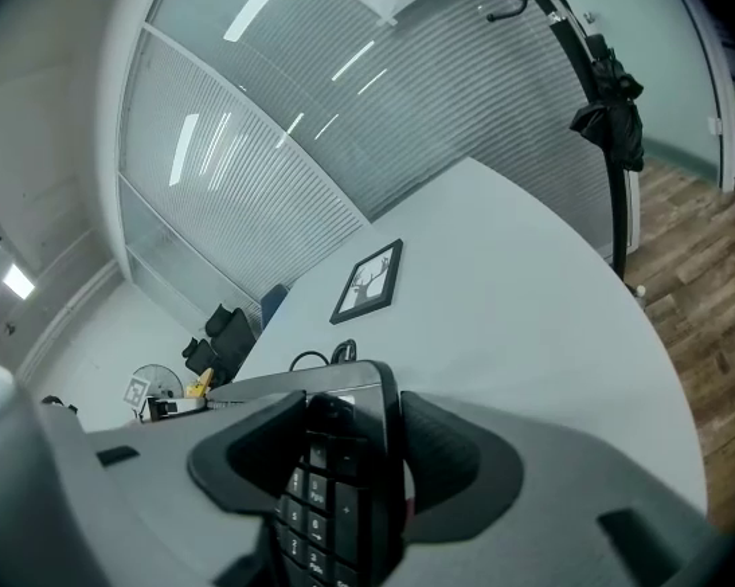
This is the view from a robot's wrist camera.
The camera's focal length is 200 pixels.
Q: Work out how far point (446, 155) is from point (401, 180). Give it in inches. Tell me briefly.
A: Roughly 7.2in in a straight line.
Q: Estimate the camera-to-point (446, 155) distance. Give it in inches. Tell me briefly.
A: Roughly 23.1in from the viewpoint.
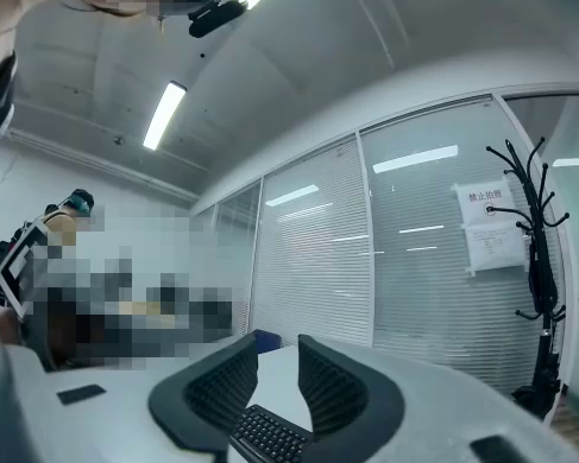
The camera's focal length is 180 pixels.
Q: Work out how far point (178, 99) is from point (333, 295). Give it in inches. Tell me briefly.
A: Roughly 91.9in in a straight line.
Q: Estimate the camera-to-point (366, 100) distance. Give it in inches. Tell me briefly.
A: Roughly 52.3in from the viewpoint.
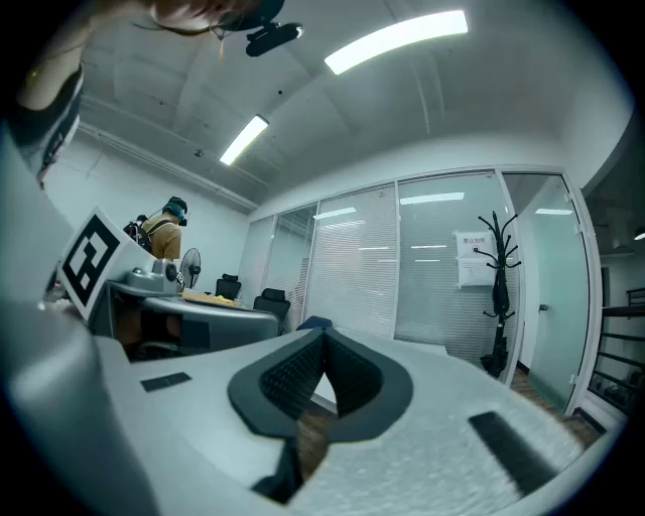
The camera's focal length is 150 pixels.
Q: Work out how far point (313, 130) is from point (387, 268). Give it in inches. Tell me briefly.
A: Roughly 103.7in in a straight line.
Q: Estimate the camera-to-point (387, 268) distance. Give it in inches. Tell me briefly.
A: Roughly 54.4in from the viewpoint.
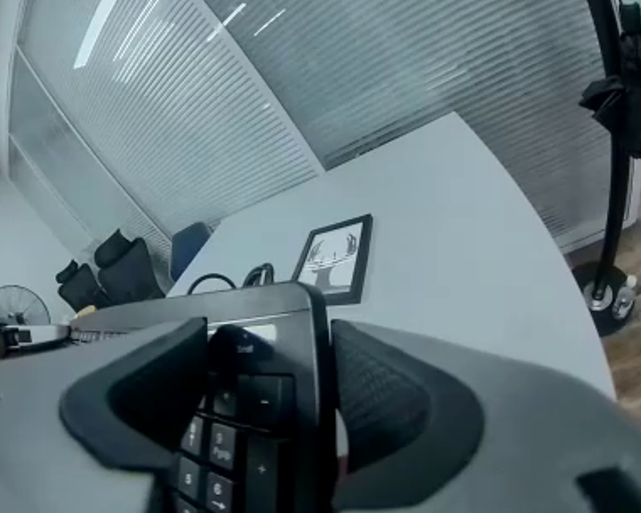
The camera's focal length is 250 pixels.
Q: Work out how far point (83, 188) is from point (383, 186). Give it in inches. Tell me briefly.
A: Roughly 75.1in in a straight line.
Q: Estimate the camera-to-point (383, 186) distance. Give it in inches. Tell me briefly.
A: Roughly 22.5in from the viewpoint.
